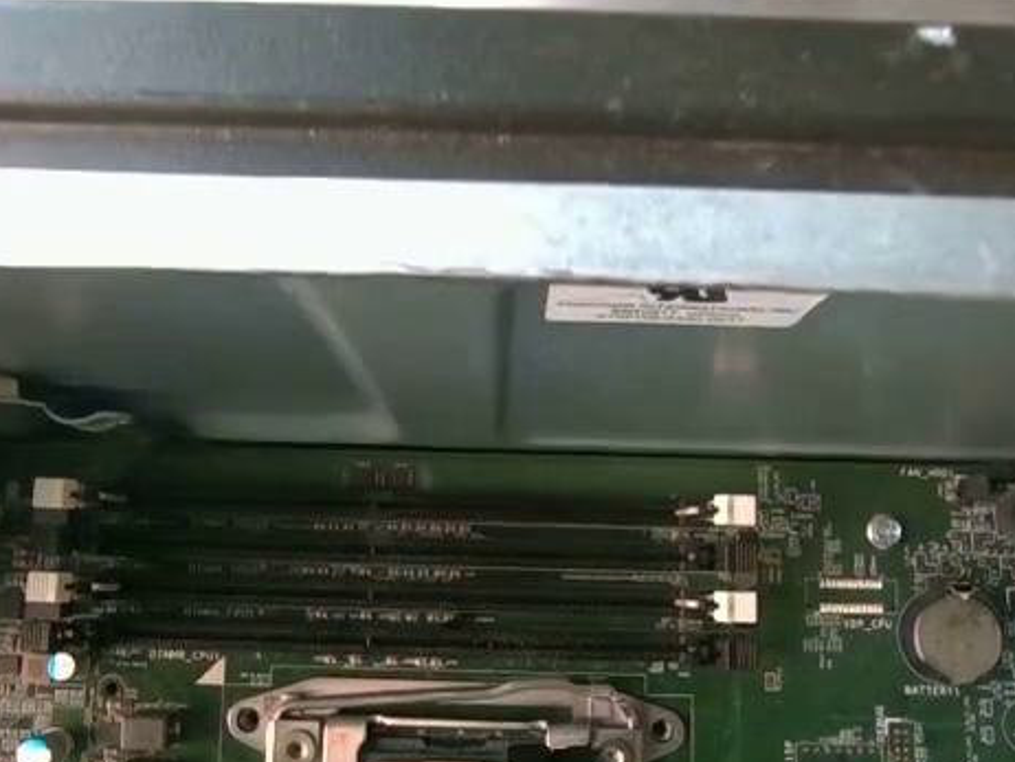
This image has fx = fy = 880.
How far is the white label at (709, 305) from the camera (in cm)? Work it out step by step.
True span ≈ 3.0 cm
Opposite edges: (548, 301), (811, 309)
Apparent span = √((811 - 548)² + (309 - 301)²) = 263 px
Distance from the camera = focal length · true span / apparent span = 880 · 3.0 / 263 = 10.0 cm
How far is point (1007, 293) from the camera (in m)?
0.058
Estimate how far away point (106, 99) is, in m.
0.057
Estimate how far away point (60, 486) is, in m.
0.186
